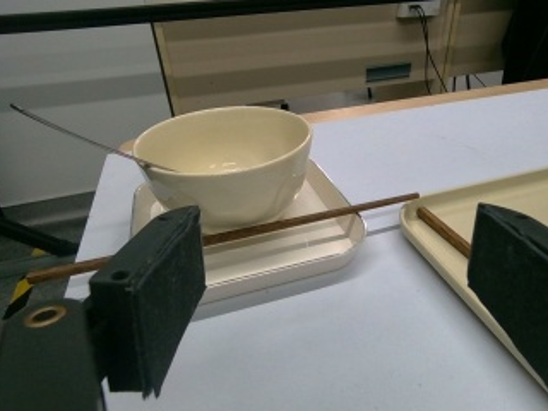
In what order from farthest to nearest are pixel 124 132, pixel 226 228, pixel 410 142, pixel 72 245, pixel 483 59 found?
pixel 483 59, pixel 124 132, pixel 72 245, pixel 410 142, pixel 226 228

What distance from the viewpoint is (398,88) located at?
181.9cm

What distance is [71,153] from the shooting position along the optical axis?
1.371 m

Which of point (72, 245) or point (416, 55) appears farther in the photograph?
point (416, 55)

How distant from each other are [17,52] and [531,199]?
4.619 feet

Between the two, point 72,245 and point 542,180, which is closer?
point 542,180

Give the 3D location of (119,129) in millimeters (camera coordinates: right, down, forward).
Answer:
(-553, -274, 1369)

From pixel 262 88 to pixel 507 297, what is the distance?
1.470m

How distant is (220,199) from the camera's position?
0.724 feet

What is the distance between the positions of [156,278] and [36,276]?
183 mm

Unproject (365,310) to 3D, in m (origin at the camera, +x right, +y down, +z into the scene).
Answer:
(0.052, 0.059, 0.206)

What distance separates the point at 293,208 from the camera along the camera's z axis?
29.6 cm

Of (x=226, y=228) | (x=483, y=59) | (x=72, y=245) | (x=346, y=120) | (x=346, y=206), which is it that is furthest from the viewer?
(x=483, y=59)

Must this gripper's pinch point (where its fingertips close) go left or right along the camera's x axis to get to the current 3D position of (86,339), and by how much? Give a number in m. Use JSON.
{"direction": "left", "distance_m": 0.045}

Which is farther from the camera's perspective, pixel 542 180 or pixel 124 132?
pixel 124 132

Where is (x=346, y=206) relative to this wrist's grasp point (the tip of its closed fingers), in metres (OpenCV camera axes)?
(0.035, -0.007, 0.153)

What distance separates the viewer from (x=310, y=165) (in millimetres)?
324

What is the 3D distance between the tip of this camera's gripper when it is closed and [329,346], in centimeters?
10.1

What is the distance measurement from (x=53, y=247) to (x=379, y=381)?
51.25 inches

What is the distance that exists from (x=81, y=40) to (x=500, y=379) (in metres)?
1.391

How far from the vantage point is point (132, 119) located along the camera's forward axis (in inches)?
53.68

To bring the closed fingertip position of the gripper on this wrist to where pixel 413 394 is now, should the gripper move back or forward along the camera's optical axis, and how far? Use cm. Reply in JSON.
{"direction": "forward", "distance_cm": 5.0}

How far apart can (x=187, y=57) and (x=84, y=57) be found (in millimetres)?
323

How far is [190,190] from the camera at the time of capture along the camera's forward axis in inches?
8.56

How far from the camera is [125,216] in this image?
308 millimetres

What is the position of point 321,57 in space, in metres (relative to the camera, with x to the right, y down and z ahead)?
(0.187, -0.585, 1.455)

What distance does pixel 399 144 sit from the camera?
1.272 ft
